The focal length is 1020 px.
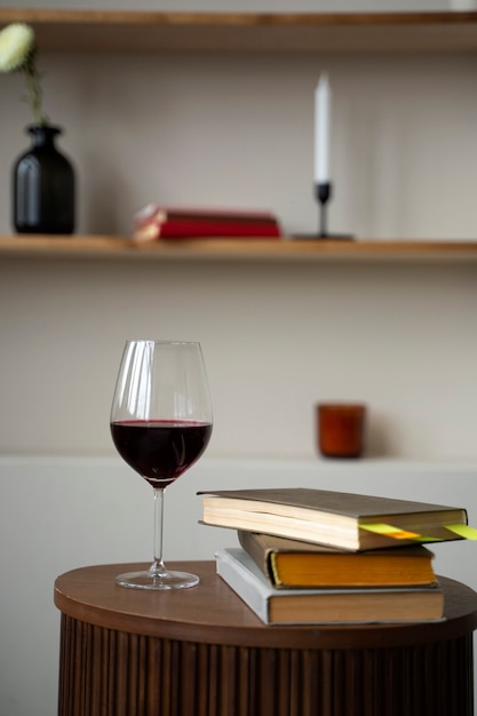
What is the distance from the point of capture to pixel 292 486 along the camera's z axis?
6.91ft

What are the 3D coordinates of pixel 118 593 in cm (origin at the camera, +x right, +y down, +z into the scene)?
(-12, 24, 105)

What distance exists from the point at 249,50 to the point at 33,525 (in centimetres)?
117

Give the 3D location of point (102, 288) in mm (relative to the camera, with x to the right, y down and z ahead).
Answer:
(-317, -161, 2375)

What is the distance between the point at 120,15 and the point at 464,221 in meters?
0.90

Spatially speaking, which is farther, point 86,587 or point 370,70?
point 370,70

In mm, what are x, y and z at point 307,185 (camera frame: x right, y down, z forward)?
(160, -400, 2375)

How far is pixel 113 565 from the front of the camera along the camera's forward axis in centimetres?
125

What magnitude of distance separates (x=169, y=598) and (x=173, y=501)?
3.68ft

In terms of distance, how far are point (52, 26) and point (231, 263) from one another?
0.65 metres

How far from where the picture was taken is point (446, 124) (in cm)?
238

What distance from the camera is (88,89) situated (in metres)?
2.38

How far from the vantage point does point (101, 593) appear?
3.44ft

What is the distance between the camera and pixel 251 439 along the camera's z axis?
7.74 feet

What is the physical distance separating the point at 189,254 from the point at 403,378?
578mm

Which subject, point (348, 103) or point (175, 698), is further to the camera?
point (348, 103)

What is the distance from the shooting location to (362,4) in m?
2.35

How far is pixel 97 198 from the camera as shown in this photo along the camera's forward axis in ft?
7.79

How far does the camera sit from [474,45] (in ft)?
7.48

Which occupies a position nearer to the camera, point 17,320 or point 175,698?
point 175,698

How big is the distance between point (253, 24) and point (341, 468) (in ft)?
3.08
